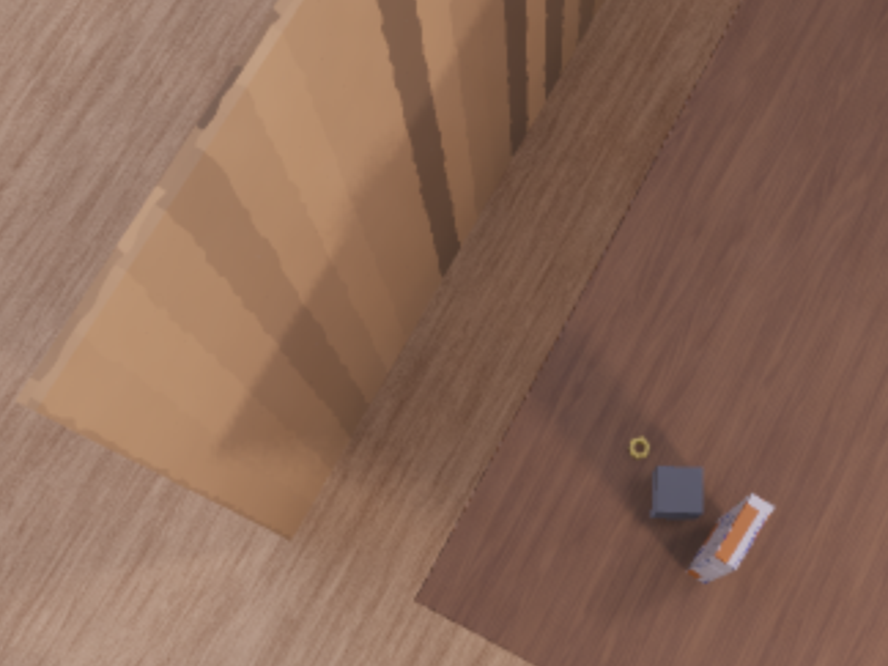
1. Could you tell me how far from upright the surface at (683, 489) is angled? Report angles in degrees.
90 deg.
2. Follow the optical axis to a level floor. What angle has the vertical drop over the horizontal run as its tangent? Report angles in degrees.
72 deg.
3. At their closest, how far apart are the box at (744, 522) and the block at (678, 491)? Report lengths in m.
0.019 m.
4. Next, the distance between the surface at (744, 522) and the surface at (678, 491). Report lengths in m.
0.143 m.
